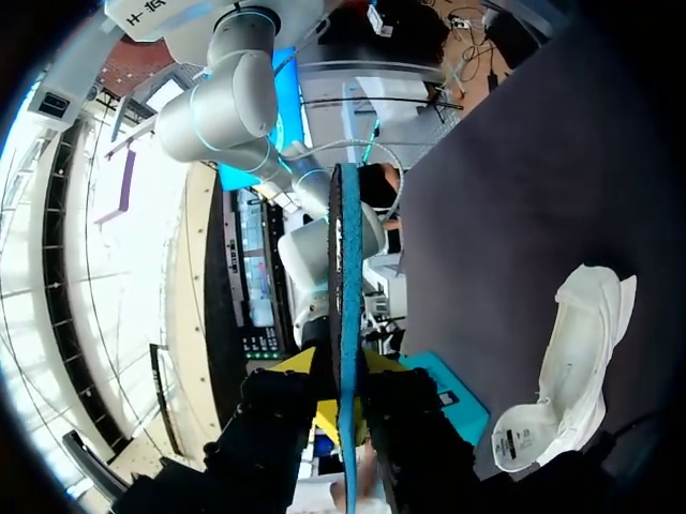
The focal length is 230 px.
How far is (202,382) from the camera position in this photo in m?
4.106

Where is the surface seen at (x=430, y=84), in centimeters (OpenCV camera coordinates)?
(76.4, -152.7, 137.8)

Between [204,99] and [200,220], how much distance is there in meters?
5.860

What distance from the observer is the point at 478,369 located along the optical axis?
0.415m

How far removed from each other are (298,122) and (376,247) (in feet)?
4.341

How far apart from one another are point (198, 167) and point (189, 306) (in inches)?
148.07

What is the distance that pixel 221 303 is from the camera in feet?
18.330

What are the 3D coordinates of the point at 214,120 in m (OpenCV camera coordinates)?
(-0.159, -0.179, 0.211)

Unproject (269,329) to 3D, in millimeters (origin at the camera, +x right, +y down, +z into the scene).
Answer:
(-2206, 2073, 6560)

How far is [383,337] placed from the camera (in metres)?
2.076

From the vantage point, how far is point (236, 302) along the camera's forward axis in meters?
6.222

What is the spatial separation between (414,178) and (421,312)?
19.30 inches

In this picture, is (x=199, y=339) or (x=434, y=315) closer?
(x=434, y=315)

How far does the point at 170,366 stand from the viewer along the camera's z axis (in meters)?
3.525

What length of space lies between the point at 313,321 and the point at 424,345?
2.111 ft

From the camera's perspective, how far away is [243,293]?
20.599ft

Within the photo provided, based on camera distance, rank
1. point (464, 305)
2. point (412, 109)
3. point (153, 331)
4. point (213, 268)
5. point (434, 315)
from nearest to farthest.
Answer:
point (464, 305)
point (434, 315)
point (412, 109)
point (153, 331)
point (213, 268)

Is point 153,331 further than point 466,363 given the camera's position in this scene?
Yes

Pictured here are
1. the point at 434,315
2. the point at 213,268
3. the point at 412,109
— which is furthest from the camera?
the point at 213,268

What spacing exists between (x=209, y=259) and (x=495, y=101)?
6.309 m

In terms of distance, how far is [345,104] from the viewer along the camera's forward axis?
7.064 ft

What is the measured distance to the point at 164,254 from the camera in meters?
4.294

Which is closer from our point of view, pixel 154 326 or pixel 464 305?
pixel 464 305
